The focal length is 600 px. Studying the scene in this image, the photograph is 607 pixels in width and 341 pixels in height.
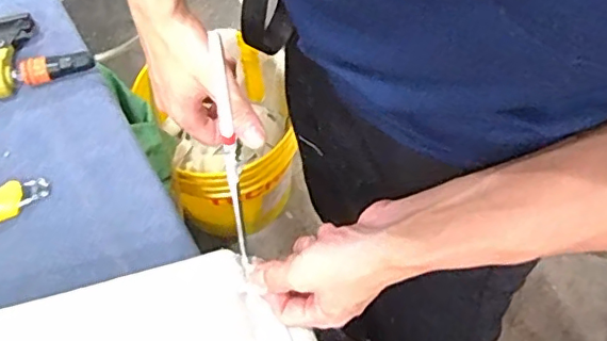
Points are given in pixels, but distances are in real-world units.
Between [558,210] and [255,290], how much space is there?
24.0 cm

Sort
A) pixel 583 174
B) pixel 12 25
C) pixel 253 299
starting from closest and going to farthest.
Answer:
pixel 583 174, pixel 253 299, pixel 12 25

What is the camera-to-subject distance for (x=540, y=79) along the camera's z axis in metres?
0.299

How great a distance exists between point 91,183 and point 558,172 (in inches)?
16.31

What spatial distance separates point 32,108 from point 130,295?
25.9cm

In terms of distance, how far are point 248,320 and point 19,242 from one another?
23.5 cm

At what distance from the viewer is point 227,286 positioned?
1.641ft

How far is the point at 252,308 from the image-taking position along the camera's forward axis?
0.493 m

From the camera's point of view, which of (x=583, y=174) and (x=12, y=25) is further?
(x=12, y=25)

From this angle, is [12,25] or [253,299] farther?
[12,25]

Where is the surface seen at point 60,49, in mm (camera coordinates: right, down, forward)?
(-285, -141, 671)

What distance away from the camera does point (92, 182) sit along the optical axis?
58.1cm

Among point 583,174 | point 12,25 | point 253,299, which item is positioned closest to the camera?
point 583,174

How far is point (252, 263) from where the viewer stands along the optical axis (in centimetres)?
51.0

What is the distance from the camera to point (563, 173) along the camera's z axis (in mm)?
378

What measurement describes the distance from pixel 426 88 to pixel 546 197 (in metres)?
0.100

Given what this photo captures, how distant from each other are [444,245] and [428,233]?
1.2 centimetres

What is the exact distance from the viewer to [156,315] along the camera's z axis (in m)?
0.498

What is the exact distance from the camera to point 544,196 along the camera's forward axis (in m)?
0.380

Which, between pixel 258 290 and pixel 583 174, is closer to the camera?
pixel 583 174

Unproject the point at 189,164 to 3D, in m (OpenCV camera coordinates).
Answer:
(-0.248, -0.016, 1.278)

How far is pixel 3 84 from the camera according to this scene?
616mm

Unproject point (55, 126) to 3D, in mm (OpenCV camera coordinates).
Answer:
(-263, -48, 619)
